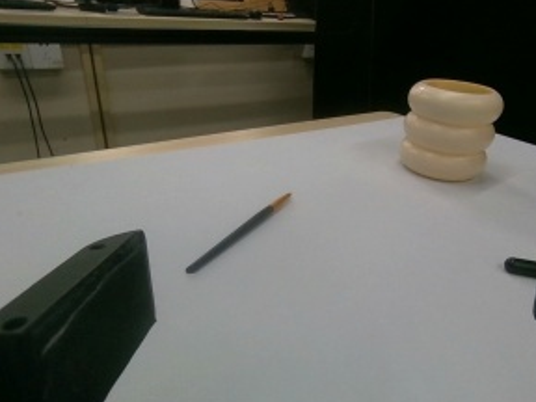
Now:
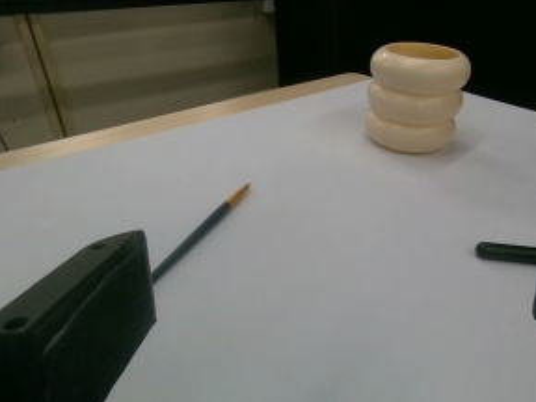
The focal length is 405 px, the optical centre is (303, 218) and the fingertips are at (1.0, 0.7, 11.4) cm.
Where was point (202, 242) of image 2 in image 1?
[242, 240]
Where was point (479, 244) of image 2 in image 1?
[507, 260]
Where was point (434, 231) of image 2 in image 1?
[463, 247]
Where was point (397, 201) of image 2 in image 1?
[428, 220]
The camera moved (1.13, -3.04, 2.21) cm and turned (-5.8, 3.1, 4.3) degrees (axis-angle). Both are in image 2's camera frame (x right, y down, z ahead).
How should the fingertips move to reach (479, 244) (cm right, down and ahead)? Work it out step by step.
In image 1: (507, 260)
Lens distortion: small
Corrected for the turn = (507, 260) rotated by (5.8, -3.1, -4.3) degrees = (481, 204)
Parallax in y = 204 − 244 = -40 px
Pixels from centre = 204 − 218 = -14 px
Depth = (focal length × move down − pixels from centre × move ahead) / parallax = (405 × (-3.04) − (-14) × 2.21) / (-40) = (-1231.2 − (-30.94)) / (-40) = -1200.26 / (-40) = 30.0 cm
Right of the camera = (x − centre x) × depth / focal length = (479 − 303) × 30.0 / 405 = 13.0 cm
Down from the camera = (y − centre y) × depth / focal length = (244 − 218) × 30.0 / 405 = 1.9 cm
Offset = (right, down, depth) − fingertips = (13.0, 1.9, 30.0) − (1.0, 0.7, 11.4) = (12.0, 1.2, 18.6) cm
If I closed now, would that point be between the fingertips? no
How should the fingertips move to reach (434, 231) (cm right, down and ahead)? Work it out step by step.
In image 1: (463, 247)
Lens distortion: small
Corrected for the turn = (463, 247) rotated by (5.8, -3.1, -4.3) degrees = (438, 195)
Parallax in y = 195 − 231 = -36 px
Pixels from centre = 195 − 218 = -23 px
Depth = (focal length × move down − pixels from centre × move ahead) / parallax = (405 × (-3.04) − (-23) × 2.21) / (-36) = (-1231.2 − (-50.83)) / (-36) = -1180.37 / (-36) = 32.8 cm
Right of the camera = (x − centre x) × depth / focal length = (434 − 303) × 32.8 / 405 = 10.6 cm
Down from the camera = (y − centre y) × depth / focal length = (231 − 218) × 32.8 / 405 = 1.1 cm
Offset = (right, down, depth) − fingertips = (10.6, 1.1, 32.8) − (1.0, 0.7, 11.4) = (9.6, 0.4, 21.4) cm
If I closed now, would that point be between the fingertips? no
